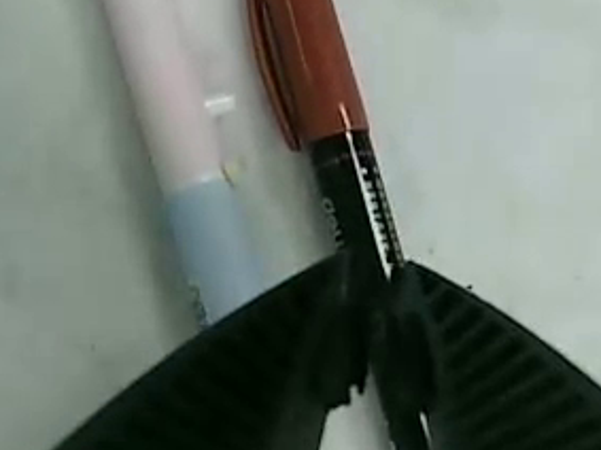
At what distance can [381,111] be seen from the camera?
0.182m

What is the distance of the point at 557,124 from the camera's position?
0.598 ft

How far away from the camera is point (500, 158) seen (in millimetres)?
182

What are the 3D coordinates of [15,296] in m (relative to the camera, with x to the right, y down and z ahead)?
(-0.050, 0.012, 0.179)

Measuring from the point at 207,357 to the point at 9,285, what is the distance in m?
0.079

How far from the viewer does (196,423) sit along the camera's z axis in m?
0.101

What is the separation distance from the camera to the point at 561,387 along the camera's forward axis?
0.103 meters

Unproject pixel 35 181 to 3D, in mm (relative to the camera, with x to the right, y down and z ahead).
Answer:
(-47, -8, 181)

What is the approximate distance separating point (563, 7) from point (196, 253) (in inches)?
3.38

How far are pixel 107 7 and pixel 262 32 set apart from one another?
1.16 inches

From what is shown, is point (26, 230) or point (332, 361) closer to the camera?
point (332, 361)

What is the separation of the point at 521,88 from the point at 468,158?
0.058 feet

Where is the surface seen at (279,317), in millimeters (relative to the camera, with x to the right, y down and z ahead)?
(-2, 11, 119)

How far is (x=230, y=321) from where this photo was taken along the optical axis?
11.8 centimetres

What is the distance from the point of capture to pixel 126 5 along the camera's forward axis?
182 mm

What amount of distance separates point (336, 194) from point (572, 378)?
73 millimetres

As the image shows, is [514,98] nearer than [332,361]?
No

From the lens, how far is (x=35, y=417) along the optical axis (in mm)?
178

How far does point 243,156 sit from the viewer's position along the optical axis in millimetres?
180

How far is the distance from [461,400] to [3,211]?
106mm

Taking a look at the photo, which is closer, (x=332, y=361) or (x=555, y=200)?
(x=332, y=361)
